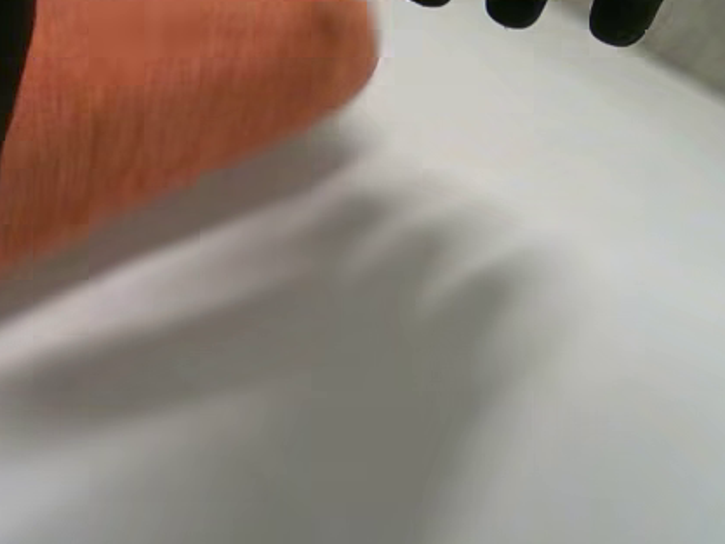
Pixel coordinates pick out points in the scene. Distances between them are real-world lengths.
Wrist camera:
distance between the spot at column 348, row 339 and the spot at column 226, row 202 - 6.2 cm
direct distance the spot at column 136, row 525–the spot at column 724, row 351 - 20.5 cm
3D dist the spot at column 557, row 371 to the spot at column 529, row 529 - 5.8 cm
